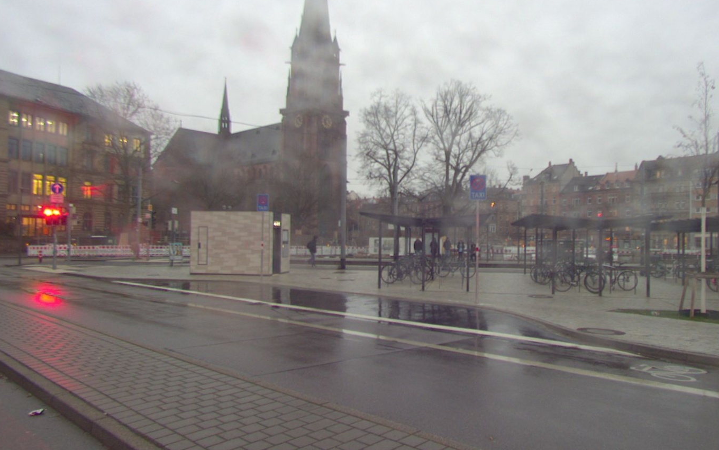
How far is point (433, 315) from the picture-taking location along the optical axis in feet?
71.4

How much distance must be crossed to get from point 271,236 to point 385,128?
143 feet

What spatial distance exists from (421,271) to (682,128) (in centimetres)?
1096

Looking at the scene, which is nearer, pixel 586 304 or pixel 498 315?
pixel 498 315

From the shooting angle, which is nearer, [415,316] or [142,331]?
[415,316]

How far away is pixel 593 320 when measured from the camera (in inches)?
407

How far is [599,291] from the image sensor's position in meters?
17.8

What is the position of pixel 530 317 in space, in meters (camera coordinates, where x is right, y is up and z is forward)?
(3.51, -1.85, 10.54)

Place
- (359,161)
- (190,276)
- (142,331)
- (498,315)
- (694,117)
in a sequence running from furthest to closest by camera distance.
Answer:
(359,161), (142,331), (190,276), (694,117), (498,315)

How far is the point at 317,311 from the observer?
1227 centimetres

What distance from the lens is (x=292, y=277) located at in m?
25.0

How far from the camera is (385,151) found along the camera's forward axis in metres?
69.9

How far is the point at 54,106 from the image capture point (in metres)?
81.9

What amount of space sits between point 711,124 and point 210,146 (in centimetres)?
7476

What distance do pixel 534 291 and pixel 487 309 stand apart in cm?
632

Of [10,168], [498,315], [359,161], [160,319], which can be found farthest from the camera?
[10,168]

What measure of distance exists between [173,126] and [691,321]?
68763mm

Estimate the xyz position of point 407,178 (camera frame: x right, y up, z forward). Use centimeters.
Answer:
(594, 554, 6384)

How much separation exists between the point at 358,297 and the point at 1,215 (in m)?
73.8

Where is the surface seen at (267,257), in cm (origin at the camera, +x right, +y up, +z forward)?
(-394, -138, 2369)

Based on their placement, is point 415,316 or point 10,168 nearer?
point 415,316

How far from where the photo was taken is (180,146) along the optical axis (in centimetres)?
6876

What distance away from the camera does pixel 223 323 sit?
78.1 ft
